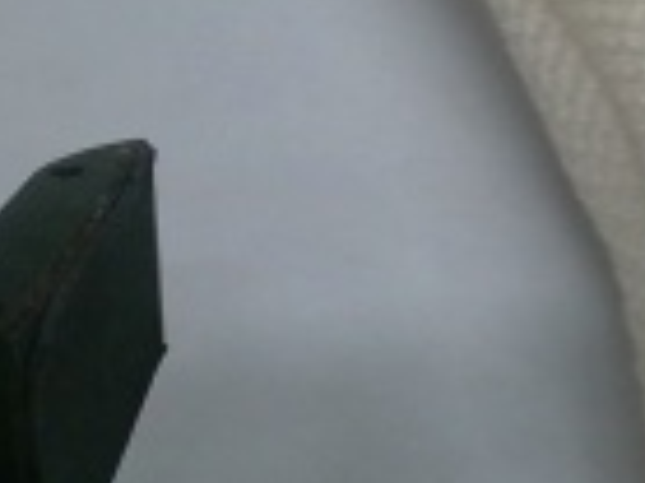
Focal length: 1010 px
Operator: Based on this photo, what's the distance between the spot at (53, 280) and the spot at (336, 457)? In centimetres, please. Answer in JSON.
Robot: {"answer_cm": 6.7}
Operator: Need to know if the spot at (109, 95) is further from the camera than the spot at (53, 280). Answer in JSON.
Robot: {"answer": true}
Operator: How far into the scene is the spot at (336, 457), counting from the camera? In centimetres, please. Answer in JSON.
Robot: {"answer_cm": 13.4}
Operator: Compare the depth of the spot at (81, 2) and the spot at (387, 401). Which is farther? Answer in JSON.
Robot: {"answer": "spot at (81, 2)"}
